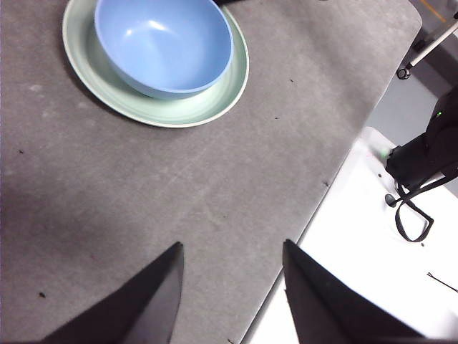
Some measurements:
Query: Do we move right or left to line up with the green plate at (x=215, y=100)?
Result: Left.
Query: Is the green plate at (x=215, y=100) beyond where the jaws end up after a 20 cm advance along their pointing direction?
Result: Yes.
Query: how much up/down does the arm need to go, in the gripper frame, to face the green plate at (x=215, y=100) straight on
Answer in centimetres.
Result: Up by 1.5 cm.
